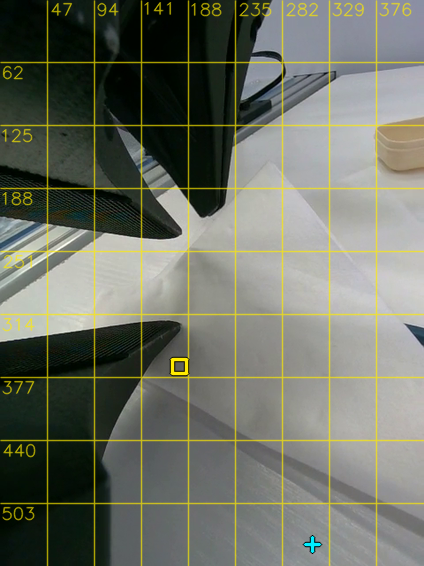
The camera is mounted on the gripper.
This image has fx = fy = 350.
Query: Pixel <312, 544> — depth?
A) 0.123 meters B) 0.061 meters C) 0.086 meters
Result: C
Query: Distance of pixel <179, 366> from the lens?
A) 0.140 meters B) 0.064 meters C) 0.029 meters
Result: A
